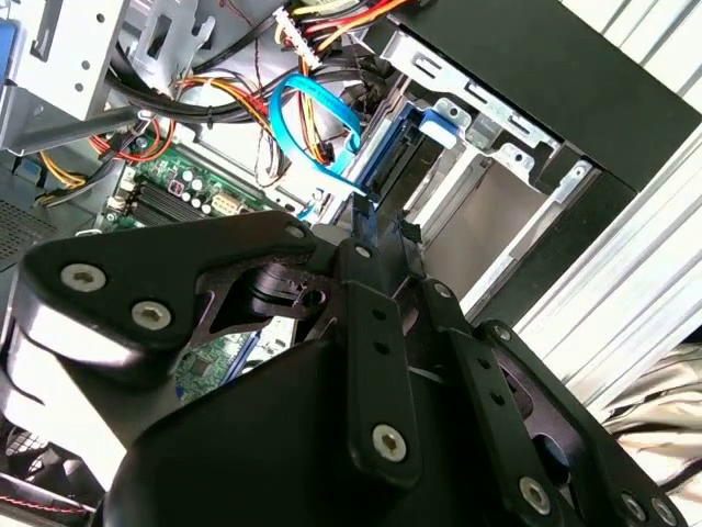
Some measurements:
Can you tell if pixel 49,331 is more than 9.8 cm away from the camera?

no

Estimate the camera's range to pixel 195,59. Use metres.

0.330 m

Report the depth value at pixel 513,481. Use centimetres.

6.7 cm

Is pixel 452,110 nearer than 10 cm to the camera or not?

no

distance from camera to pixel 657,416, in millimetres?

438 mm

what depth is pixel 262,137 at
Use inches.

13.8 in

